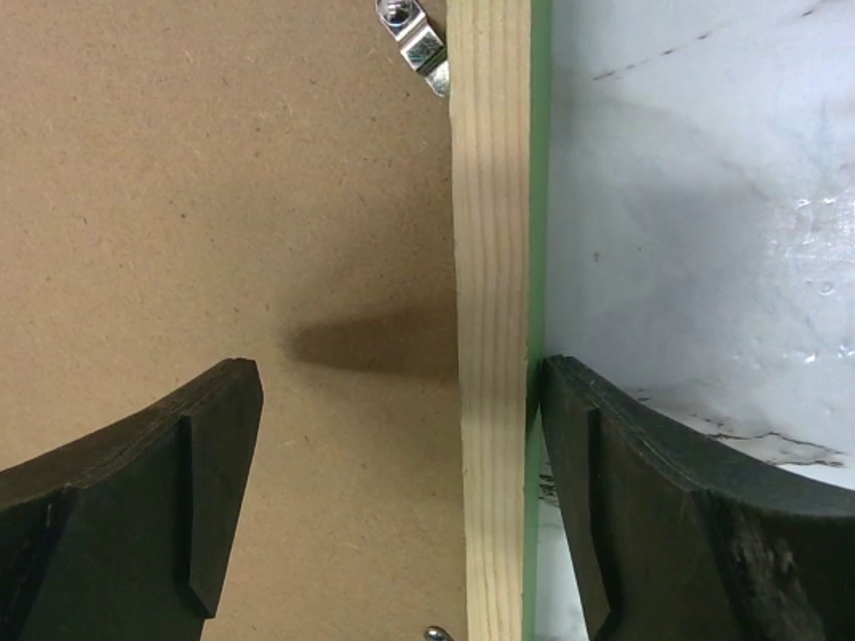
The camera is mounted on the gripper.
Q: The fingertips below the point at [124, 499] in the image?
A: No.
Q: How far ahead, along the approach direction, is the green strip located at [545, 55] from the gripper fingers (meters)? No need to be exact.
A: 0.03 meters ahead.
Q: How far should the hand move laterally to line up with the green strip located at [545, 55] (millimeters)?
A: Close to 30 millimeters right.
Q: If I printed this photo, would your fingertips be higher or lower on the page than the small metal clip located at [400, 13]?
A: The fingertips are lower in the photo.
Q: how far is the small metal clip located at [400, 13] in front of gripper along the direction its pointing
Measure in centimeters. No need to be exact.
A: Around 4 centimeters to go.
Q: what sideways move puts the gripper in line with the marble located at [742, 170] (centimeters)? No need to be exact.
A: Should be 7 centimeters right.
